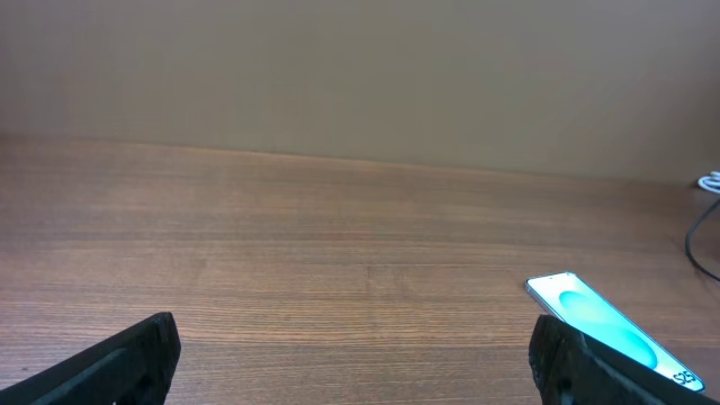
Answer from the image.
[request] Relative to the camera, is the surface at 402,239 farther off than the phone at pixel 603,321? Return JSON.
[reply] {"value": true}
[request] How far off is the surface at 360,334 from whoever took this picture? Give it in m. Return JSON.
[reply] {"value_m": 0.313}
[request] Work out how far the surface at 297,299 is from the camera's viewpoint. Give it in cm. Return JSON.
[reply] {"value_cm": 33.8}
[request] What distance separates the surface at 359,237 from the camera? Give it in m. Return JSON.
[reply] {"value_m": 0.435}
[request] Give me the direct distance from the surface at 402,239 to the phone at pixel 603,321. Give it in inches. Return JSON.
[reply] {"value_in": 8.6}
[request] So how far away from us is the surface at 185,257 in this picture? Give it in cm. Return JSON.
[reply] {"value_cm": 36.8}
